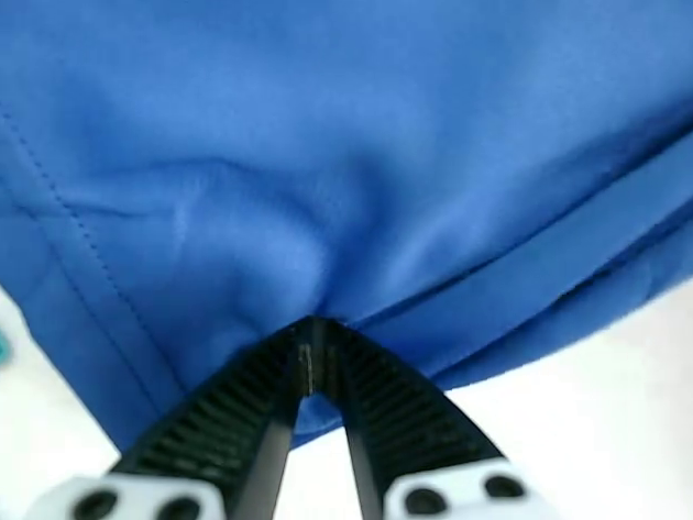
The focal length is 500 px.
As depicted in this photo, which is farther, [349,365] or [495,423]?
[495,423]

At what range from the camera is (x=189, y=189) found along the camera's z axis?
10.5cm

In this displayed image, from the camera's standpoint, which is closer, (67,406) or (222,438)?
(222,438)

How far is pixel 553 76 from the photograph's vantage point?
10.5 centimetres

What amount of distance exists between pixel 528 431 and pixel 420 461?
0.199 feet

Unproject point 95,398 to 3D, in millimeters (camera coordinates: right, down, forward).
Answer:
(-59, 33, 118)

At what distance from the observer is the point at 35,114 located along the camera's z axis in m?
0.098

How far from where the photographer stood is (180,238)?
0.354 feet

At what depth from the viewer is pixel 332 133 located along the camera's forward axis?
0.343ft

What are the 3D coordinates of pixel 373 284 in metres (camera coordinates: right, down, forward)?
(0.006, 0.006, 0.118)

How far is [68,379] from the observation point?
0.116m

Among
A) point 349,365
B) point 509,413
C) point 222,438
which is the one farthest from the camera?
point 509,413

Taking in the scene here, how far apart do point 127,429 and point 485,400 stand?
89 mm

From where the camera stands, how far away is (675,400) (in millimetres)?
127

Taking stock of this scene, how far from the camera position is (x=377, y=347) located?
0.112m

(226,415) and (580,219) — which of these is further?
(580,219)

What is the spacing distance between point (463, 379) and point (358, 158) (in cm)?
6.1

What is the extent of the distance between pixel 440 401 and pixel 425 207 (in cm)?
4.2

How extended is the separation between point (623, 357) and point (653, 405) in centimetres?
1.8

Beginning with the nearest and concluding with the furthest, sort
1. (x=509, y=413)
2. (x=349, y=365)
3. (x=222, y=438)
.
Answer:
(x=222, y=438), (x=349, y=365), (x=509, y=413)

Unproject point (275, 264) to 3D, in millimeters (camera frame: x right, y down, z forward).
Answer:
(-16, 1, 111)

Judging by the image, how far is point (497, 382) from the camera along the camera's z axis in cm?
12.5
